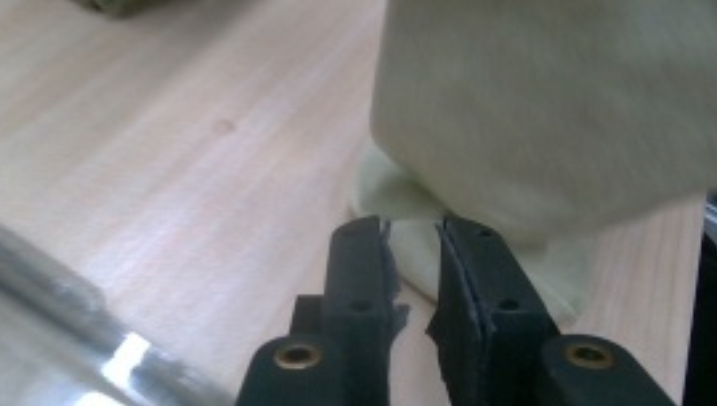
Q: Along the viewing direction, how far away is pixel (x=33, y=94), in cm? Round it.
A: 15 cm
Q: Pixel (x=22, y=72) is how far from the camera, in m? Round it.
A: 0.16 m
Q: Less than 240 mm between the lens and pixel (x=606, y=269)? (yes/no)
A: yes
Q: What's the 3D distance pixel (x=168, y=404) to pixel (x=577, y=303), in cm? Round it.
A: 11 cm
